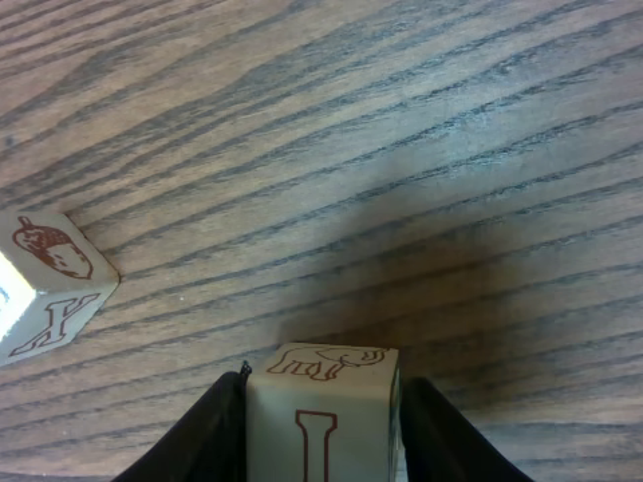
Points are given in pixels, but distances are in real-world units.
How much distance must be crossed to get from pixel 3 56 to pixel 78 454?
0.128m

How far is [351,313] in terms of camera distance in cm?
11.5

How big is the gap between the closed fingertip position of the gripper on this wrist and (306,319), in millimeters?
28

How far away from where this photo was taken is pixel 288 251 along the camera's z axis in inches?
4.69

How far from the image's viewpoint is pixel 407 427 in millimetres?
87

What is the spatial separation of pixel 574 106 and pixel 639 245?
0.036 meters

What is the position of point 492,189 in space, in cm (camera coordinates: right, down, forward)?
(4.3, -1.3, 10.6)

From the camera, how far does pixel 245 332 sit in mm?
123

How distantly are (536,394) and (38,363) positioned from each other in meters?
0.147

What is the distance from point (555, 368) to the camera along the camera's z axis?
10.4 cm

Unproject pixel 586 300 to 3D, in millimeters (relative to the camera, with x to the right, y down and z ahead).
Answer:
(64, 14, 102)

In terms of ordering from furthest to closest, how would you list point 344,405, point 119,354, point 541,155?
point 119,354 > point 541,155 > point 344,405

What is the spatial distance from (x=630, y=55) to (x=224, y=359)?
0.129 meters

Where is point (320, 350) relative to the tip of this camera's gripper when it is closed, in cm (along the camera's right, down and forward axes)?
(-0.3, -0.7, 1.5)

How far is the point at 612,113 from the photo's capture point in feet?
0.326

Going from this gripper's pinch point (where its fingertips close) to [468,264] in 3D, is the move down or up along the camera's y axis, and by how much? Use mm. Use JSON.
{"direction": "up", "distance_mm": 29}

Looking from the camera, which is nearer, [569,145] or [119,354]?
[569,145]

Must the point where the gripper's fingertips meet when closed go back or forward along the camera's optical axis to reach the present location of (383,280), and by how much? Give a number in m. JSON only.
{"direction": "forward", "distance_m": 0.018}

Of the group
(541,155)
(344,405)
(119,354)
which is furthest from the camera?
(119,354)

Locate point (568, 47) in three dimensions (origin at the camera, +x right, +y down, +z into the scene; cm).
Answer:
(5.9, -4.6, 10.1)

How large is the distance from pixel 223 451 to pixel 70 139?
10.6cm

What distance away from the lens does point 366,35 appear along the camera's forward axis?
0.369 ft

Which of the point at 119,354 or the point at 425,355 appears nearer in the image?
the point at 425,355

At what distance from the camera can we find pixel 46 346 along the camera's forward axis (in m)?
0.125

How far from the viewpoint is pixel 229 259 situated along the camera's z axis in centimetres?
12.3

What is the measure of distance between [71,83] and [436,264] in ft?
0.397
